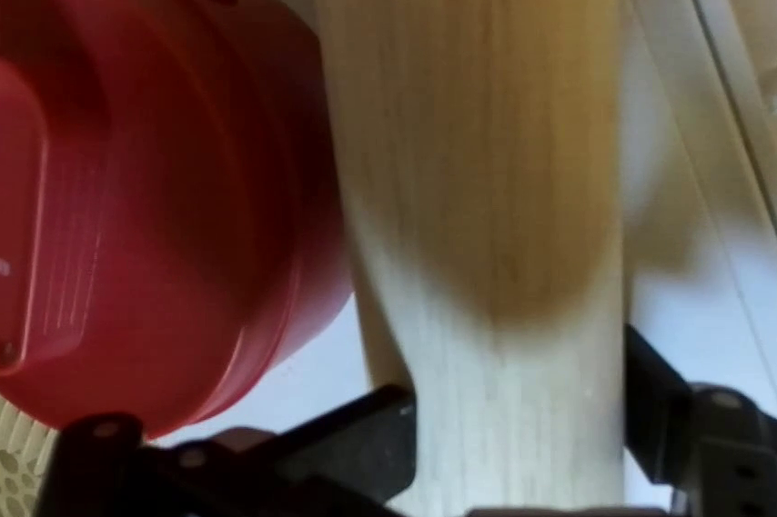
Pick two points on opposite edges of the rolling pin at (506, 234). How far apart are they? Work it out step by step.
Actual span: about 5.3 cm
Edges: (348, 236), (620, 233)
Apparent span = sqrt((620 - 348)^2 + (236 - 233)^2) = 272 px
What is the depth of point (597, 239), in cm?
12.7
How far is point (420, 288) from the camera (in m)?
0.131
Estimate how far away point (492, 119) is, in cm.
11.6
